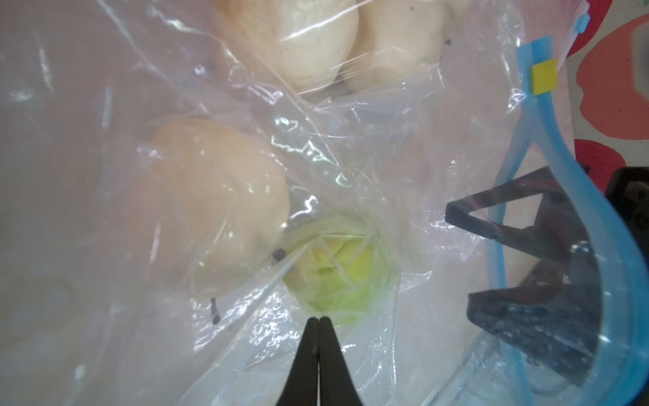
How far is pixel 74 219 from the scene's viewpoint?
121 mm

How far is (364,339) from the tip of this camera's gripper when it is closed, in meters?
0.148

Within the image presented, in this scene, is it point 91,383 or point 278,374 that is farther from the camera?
point 278,374

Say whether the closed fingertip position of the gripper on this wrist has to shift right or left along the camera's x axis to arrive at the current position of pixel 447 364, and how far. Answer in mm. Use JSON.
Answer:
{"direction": "right", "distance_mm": 154}

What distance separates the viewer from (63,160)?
0.118 meters

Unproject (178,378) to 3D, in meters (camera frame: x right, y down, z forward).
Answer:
(-0.092, 0.109, 0.147)

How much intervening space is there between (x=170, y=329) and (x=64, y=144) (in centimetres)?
11.3

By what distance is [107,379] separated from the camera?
5.15 inches

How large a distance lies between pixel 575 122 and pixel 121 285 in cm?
75.2

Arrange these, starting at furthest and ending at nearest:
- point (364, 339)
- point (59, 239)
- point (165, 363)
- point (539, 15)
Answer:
point (539, 15) → point (364, 339) → point (165, 363) → point (59, 239)

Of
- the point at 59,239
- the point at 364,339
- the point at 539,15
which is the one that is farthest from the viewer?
the point at 539,15

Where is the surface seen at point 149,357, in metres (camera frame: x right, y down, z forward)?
(-0.105, 0.091, 0.140)

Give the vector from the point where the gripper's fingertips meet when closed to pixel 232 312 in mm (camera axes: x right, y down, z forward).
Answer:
(-62, 25, 65)

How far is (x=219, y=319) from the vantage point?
0.515 feet

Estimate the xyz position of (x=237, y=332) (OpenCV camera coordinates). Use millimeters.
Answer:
(-59, 89, 162)

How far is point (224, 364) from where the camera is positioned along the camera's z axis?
0.159m

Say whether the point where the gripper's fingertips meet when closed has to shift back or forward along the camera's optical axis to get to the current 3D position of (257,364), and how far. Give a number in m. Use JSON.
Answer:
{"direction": "forward", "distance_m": 0.075}

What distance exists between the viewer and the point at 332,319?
0.180 m

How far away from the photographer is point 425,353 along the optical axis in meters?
0.256

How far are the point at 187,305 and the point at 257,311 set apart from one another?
0.046m

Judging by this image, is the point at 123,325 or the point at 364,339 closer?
the point at 123,325

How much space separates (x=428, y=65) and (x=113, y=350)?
258mm

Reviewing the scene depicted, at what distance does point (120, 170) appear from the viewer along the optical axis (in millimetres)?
128

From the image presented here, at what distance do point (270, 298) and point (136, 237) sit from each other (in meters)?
0.094

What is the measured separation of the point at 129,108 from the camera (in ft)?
0.422

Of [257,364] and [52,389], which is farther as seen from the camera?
[257,364]
